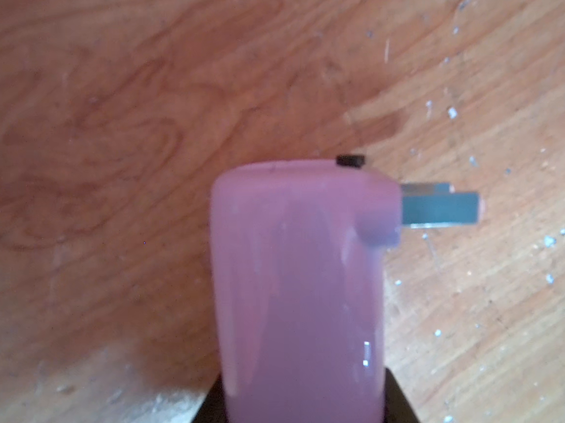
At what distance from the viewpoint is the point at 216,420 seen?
0.260 ft

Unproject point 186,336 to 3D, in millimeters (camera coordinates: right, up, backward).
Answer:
(-26, -31, -92)

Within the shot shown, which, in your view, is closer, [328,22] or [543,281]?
[328,22]

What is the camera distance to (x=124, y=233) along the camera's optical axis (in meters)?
0.08

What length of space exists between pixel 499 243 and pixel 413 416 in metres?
0.06

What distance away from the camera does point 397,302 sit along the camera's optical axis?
0.340 ft

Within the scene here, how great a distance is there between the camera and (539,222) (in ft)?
0.35

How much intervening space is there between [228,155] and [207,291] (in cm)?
3.4

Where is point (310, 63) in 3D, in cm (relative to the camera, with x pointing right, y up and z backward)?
(0.7, 3.5, -8.1)

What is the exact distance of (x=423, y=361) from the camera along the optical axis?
0.368 feet

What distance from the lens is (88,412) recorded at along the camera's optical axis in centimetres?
9.2

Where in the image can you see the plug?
[441, 209]

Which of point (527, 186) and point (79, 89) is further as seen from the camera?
point (527, 186)

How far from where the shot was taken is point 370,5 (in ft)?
0.26

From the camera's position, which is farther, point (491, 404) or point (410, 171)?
point (491, 404)

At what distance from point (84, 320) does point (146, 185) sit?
0.116 feet

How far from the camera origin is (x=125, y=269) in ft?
0.28
